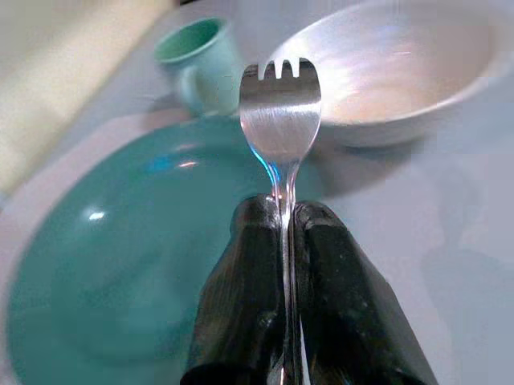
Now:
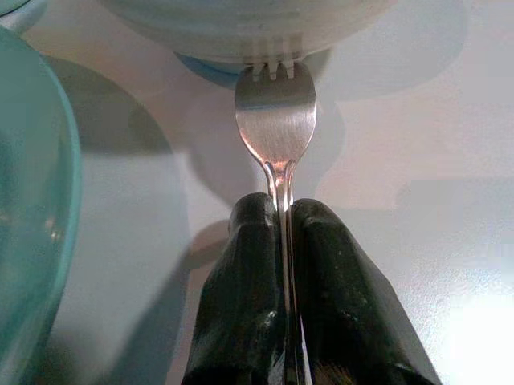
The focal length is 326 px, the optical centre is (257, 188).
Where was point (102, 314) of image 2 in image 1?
hidden
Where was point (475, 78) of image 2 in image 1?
out of view
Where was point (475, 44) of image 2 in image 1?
out of view
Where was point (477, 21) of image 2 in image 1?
out of view
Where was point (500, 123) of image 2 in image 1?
out of view
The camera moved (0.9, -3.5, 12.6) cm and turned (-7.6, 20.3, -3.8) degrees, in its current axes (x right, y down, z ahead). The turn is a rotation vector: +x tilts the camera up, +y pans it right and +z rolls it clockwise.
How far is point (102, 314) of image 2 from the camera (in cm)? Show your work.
In image 1: hidden, so can't triangulate
Depth by eye ~ 10.3 cm
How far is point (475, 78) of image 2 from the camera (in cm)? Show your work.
In image 1: out of view, so can't triangulate
Depth by eye ~ 13.4 cm
